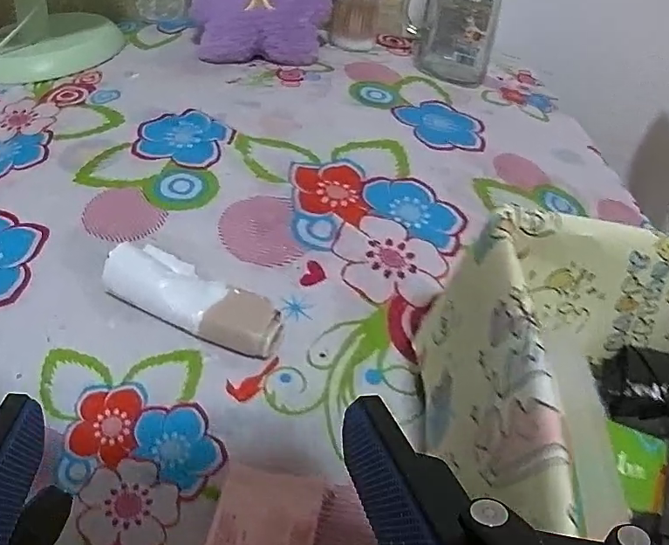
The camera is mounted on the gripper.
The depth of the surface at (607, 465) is 0.149 m.
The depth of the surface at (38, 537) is 0.102 m.
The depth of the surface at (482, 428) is 0.163 m.
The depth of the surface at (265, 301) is 0.258 m.
